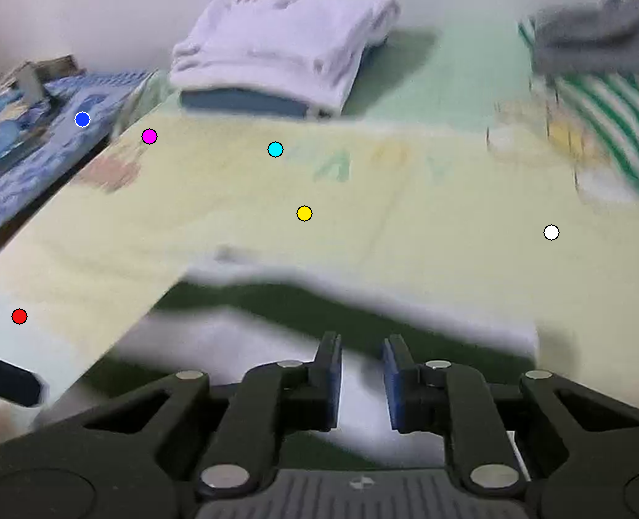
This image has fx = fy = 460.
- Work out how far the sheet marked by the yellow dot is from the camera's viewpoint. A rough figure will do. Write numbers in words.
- Fourteen inches
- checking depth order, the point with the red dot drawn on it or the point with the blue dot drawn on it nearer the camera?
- The point with the red dot drawn on it
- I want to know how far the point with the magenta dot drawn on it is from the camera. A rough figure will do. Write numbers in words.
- Twenty-one inches
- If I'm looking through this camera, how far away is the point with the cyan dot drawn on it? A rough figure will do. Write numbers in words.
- Eighteen inches
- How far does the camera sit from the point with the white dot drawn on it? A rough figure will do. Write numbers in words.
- Eleven inches
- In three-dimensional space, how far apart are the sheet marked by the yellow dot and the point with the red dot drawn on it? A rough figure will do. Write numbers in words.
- Eleven inches
